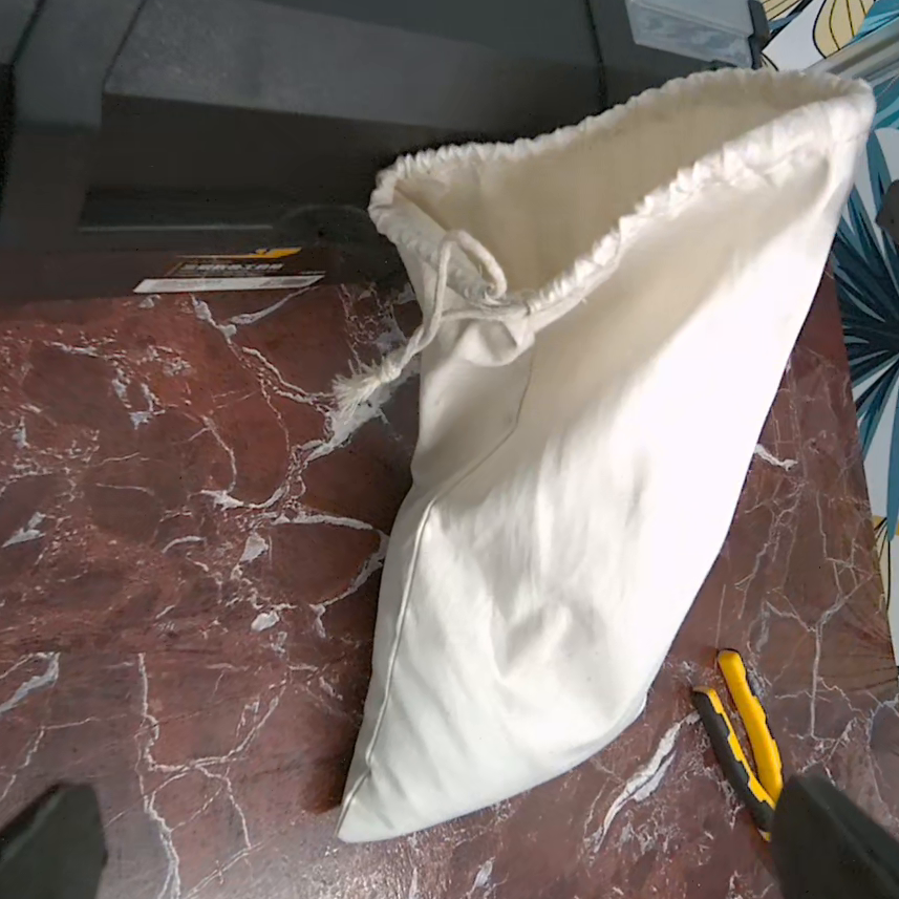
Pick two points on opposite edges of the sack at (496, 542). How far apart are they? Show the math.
Real size ≈ 29.8 cm
Edges: (401, 834), (643, 94)
Size in the image = √((643 − 401)² + (834 − 94)²) = 779 px
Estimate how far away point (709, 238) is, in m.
0.206
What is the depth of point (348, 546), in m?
0.357
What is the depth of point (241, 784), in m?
0.309
